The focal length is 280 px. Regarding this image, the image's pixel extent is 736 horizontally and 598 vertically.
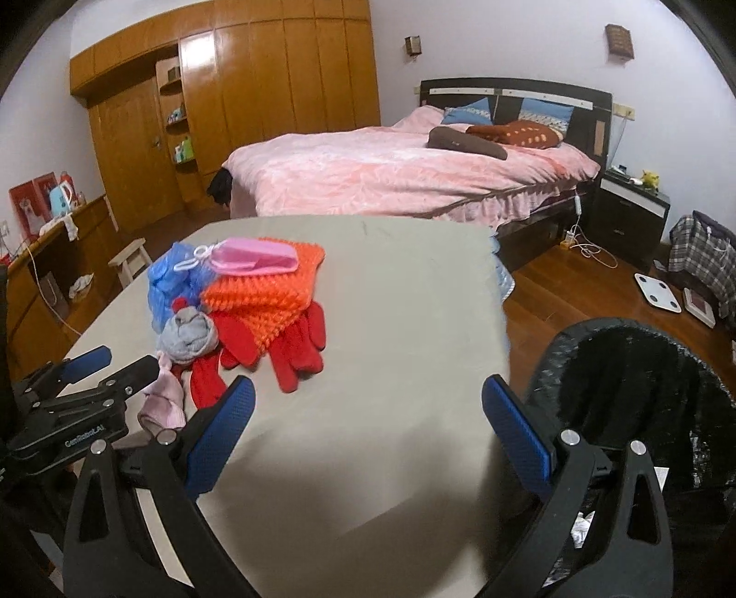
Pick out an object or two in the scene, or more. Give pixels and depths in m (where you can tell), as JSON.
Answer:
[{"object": "scale", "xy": [656, 292]}, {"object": "black-lined trash bin", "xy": [644, 391]}, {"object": "bare table", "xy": [391, 322], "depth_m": 0.252}]

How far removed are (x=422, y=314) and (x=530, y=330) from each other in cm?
80.7

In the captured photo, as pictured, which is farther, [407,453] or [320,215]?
[320,215]

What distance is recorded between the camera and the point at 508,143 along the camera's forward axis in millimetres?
1162

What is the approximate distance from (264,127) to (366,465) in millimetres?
3250

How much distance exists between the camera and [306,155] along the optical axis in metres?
0.75

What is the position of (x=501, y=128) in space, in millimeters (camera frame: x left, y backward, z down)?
(-736, -1228, -970)

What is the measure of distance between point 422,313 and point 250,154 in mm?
1427

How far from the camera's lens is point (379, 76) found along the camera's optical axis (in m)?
2.69

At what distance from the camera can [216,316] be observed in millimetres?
233

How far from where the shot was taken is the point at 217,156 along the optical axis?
2374 mm

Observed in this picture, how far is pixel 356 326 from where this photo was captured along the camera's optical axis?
0.25 metres

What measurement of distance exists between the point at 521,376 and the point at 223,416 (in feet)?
2.79

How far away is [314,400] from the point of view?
0.19m

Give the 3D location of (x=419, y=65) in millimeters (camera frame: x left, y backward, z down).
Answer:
(-531, -2144, -2485)

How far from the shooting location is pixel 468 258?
13.09 inches

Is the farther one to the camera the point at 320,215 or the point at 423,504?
the point at 320,215

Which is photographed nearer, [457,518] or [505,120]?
[457,518]
